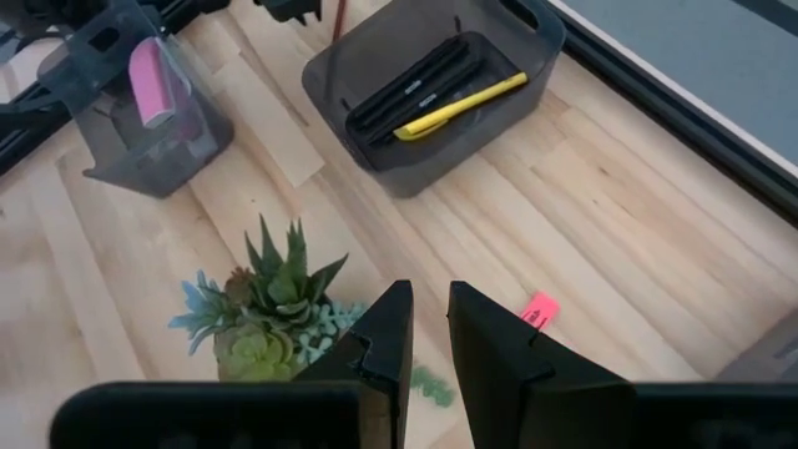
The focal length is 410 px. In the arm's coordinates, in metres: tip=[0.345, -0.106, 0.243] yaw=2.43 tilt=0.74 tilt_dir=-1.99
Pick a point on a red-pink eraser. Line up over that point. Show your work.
Red-pink eraser: pixel (539, 307)
Where the gripper would land: (483, 348)
Gap right in the image ≈ 0.047 m
Gap up in the image ≈ 0.031 m
Image right, in the arm's axes = (cos(yaw), sin(yaw)) = (cos(2.43), sin(2.43)) = (-0.757, 0.653)
Image up, in the arm's axes = (-sin(yaw), cos(yaw)) = (-0.653, -0.757)
Move = gap right × image right + gap up × image up = 0.047 × (-0.757, 0.653) + 0.031 × (-0.653, -0.757) = (-0.056, 0.007) m
Goal = tip + move = (0.345, -0.106) + (-0.056, 0.007) = (0.289, -0.099) m
Distance to move = √((-0.056)² + 0.007²) = 0.056 m
Lined up before the move (within 0.02 m)? 0.056 ≥ 0.02, so no
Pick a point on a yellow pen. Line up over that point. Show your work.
Yellow pen: pixel (464, 105)
Where the gripper would land: (483, 348)
Gap right in the image ≈ -0.001 m
Gap up in the image ≈ 0.220 m
Image right, in the arm's axes = (cos(yaw), sin(yaw)) = (cos(2.43), sin(2.43)) = (-0.757, 0.653)
Image up, in the arm's axes = (-sin(yaw), cos(yaw)) = (-0.653, -0.757)
Move = gap right × image right + gap up × image up = -0.001 × (-0.757, 0.653) + 0.220 × (-0.653, -0.757) = (-0.143, -0.167) m
Goal = tip + move = (0.345, -0.106) + (-0.143, -0.167) = (0.202, -0.273) m
Distance to move = √((-0.143)² + (-0.167)²) = 0.220 m
Lined up before the move (within 0.02 m)? 0.220 ≥ 0.02, so no
